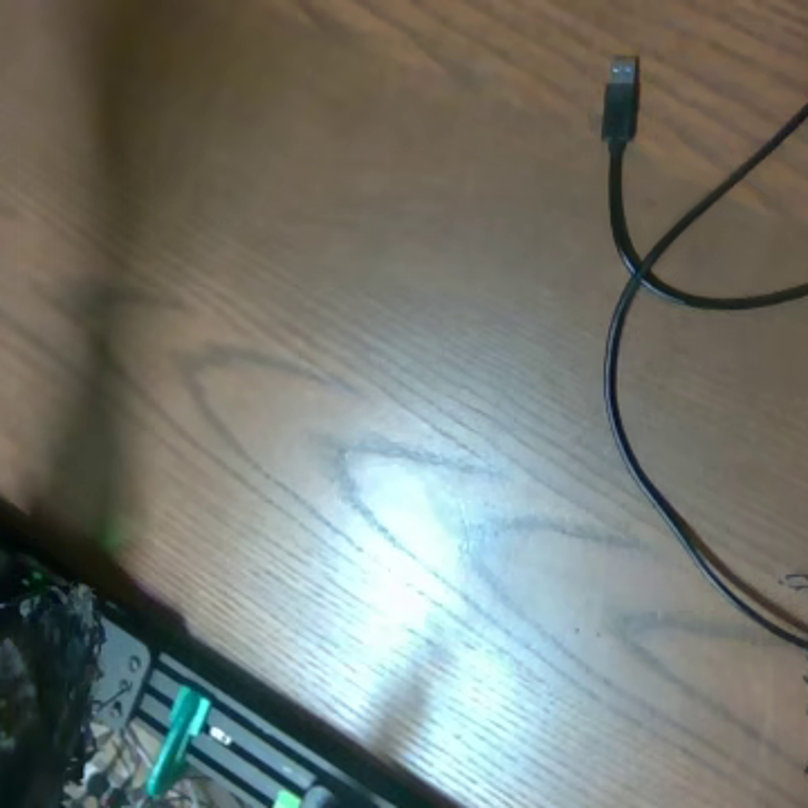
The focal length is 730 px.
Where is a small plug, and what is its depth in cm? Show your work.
Pixel: (625, 79)
Endpoints: (620, 57), (620, 142)
Size in pixels = 142 - 57 = 85 px
Actual size ≈ 4.2 cm
Depth = focal length · actual size / size in pixels = 730 · 4.2 / 85 = 36.1 cm
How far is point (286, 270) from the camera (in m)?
0.432
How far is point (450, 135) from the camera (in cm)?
39.5
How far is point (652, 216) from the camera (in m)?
0.370
